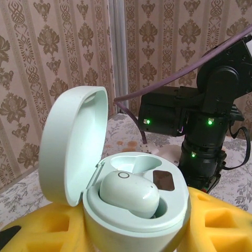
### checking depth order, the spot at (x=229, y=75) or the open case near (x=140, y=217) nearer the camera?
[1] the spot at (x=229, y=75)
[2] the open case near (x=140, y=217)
2

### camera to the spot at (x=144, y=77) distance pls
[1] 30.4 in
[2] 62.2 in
1

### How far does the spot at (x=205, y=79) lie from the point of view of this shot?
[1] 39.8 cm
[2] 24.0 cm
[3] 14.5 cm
2

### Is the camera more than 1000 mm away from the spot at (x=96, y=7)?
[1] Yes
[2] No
2

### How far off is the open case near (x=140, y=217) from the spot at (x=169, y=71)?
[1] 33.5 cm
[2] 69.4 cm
2

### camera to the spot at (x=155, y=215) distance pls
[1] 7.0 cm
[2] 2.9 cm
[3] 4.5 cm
1

